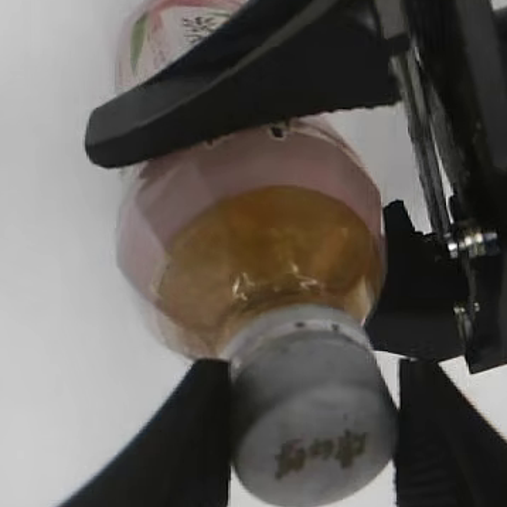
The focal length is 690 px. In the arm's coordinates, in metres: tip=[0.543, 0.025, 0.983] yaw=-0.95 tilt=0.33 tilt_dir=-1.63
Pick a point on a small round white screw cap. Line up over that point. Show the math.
Small round white screw cap: pixel (308, 432)
Where the gripper would land: (316, 416)
Gap right in the picture ≈ -0.004 m
Gap up in the picture ≈ 0.008 m, ignoring height (the point only appears below the landing spot because of the viewpoint)
Picture right, in the arm's axes = (cos(yaw), sin(yaw)) = (cos(-0.95), sin(-0.95)) = (0.582, -0.813)
Picture up, in the arm's axes = (-sin(yaw), cos(yaw)) = (0.813, 0.582)
Move = gap right * picture right + gap up * picture up = -0.004 * (0.582, -0.813) + 0.008 * (0.813, 0.582) = (0.004, 0.008) m
New position = tip + move = (0.543, 0.025) + (0.004, 0.008) = (0.547, 0.033) m
Distance to move = sqrt(0.004^2 + 0.008^2) = 0.009 m
Already lined up (within 0.02 m)? 0.009 < 0.02, so yes
